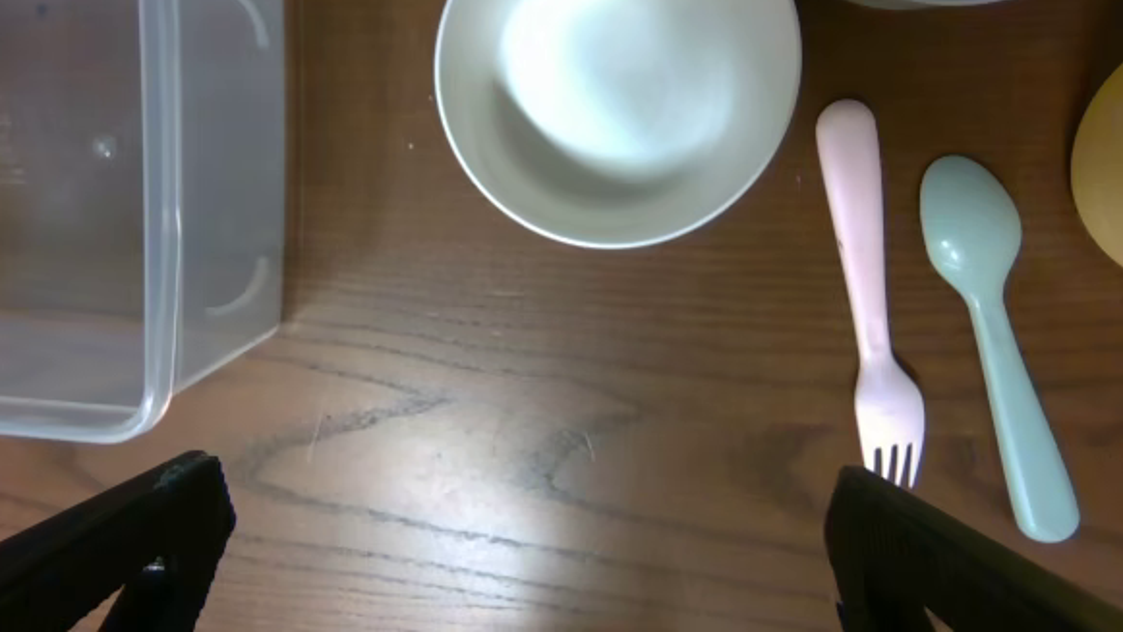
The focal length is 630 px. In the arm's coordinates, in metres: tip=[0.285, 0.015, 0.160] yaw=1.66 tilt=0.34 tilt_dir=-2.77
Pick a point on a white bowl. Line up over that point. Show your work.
White bowl: pixel (615, 64)
Spot straight below the gripper: (560, 322)
Gap right in the picture ≈ 0.020 m
Gap up in the picture ≈ 0.105 m
Picture right, in the arm's axes = (cos(yaw), sin(yaw)) = (cos(1.66), sin(1.66)) = (-0.089, 0.996)
Picture up, in the arm's axes = (-sin(yaw), cos(yaw)) = (-0.996, -0.089)
Move = gap right × picture right + gap up × picture up = 0.020 × (-0.089, 0.996) + 0.105 × (-0.996, -0.089) = (-0.106, 0.011) m
New position = tip + move = (0.285, 0.015) + (-0.106, 0.011) = (0.179, 0.026) m
Distance to move = √((-0.106)² + 0.011²) = 0.107 m
Lined up already (within 0.02 m)? 0.107 ≥ 0.02, so no
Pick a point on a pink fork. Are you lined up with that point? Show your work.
Pink fork: pixel (886, 391)
Spot straight below the gripper: (560, 322)
Gap right in the picture ≈ 0.130 m
Gap up in the picture ≈ -0.024 m
Picture right, in the arm's axes = (cos(yaw), sin(yaw)) = (cos(1.66), sin(1.66)) = (-0.089, 0.996)
Picture up, in the arm's axes = (-sin(yaw), cos(yaw)) = (-0.996, -0.089)
Move = gap right × picture right + gap up × picture up = 0.130 × (-0.089, 0.996) + (-0.024) × (-0.996, -0.089) = (0.012, 0.132) m
New position = tip + move = (0.285, 0.015) + (0.012, 0.132) = (0.297, 0.147) m
Distance to move = √(0.012² + 0.132²) = 0.133 m
Lined up (within 0.02 m)? 0.133 ≥ 0.02, so no
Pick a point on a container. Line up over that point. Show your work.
Container: pixel (95, 41)
Spot straight below the gripper: (560, 322)
Gap right in the picture ≈ -0.204 m
Gap up in the picture ≈ 0.120 m
Picture right, in the arm's axes = (cos(yaw), sin(yaw)) = (cos(1.66), sin(1.66)) = (-0.089, 0.996)
Picture up, in the arm's axes = (-sin(yaw), cos(yaw)) = (-0.996, -0.089)
Move = gap right × picture right + gap up × picture up = -0.204 × (-0.089, 0.996) + 0.120 × (-0.996, -0.089) = (-0.101, -0.214) m
New position = tip + move = (0.285, 0.015) + (-0.101, -0.214) = (0.184, -0.199) m
Distance to move = √((-0.101)² + (-0.214)²) = 0.237 m
Lined up already (within 0.02 m)? 0.237 ≥ 0.02, so no
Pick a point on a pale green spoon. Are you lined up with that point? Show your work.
Pale green spoon: pixel (969, 213)
Spot straight below the gripper: (560, 322)
Gap right in the picture ≈ 0.153 m
Gap up in the picture ≈ 0.047 m
Picture right, in the arm's axes = (cos(yaw), sin(yaw)) = (cos(1.66), sin(1.66)) = (-0.089, 0.996)
Picture up, in the arm's axes = (-sin(yaw), cos(yaw)) = (-0.996, -0.089)
Move = gap right × picture right + gap up × picture up = 0.153 × (-0.089, 0.996) + 0.047 × (-0.996, -0.089) = (-0.060, 0.148) m
New position = tip + move = (0.285, 0.015) + (-0.060, 0.148) = (0.225, 0.163) m
Distance to move = √((-0.060)² + 0.148²) = 0.160 m
Lined up (within 0.02 m)? 0.160 ≥ 0.02, so no
